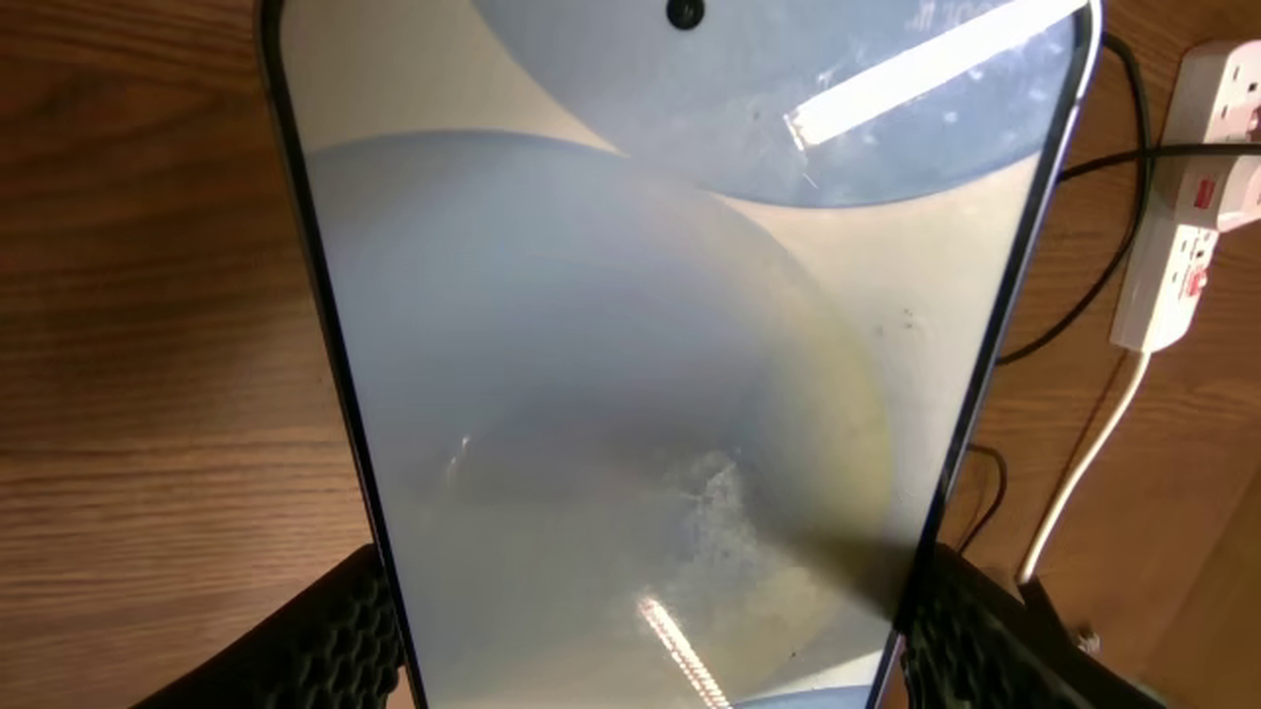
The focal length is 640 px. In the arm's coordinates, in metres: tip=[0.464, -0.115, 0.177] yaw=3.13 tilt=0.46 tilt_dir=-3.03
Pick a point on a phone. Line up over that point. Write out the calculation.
Phone: at (672, 207)
Spot straight below the gripper: (626, 582)
Error right in the image ≈ -0.001 m
Error up in the image ≈ 0.057 m
Image right, in the arm's axes = (cos(yaw), sin(yaw)) = (cos(3.13), sin(3.13)) = (-1.000, 0.012)
Image up, in the arm's axes = (-sin(yaw), cos(yaw)) = (-0.012, -1.000)
Move = error right × image right + error up × image up = -0.001 × (-1.000, 0.012) + 0.057 × (-0.012, -1.000) = (0.000, -0.057) m
New position = tip + move = (0.464, -0.115) + (0.000, -0.057) = (0.464, -0.172) m
Distance to move = √(0.000² + (-0.057)²) = 0.057 m
Lined up already (within 0.02 m)? 0.057 ≥ 0.02, so no
